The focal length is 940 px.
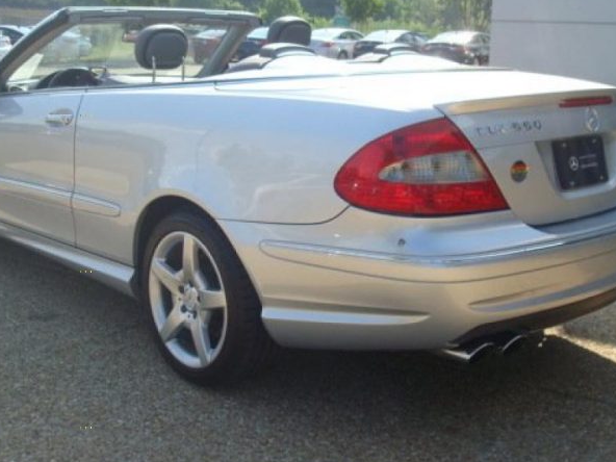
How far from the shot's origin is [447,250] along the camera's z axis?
304 cm

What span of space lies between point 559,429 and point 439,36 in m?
28.0

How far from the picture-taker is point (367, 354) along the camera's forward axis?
13.8 feet

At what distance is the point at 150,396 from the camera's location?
147 inches

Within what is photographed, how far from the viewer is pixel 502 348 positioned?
11.0 feet

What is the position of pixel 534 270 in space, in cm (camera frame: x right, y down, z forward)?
(76, 13, 316)

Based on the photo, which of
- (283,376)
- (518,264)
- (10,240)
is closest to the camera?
(518,264)

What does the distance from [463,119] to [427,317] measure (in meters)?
0.68

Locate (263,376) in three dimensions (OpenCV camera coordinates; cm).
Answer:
(-18, 60, 391)

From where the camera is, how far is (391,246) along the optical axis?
3.09 meters

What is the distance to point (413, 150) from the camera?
3118mm

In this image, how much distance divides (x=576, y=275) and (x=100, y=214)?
210cm

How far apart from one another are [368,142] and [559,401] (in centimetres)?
134

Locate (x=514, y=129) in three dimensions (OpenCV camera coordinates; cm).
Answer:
(71, -35, 327)

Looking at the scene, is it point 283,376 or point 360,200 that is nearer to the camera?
point 360,200

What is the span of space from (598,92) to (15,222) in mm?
3065

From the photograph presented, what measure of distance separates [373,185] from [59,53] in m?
2.72

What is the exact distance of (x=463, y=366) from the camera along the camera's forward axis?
13.3 feet

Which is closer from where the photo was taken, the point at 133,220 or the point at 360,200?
the point at 360,200

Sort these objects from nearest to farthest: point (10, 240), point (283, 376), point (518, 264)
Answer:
point (518, 264)
point (283, 376)
point (10, 240)

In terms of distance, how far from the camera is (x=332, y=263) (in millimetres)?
3213

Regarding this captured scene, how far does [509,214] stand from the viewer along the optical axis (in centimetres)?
321
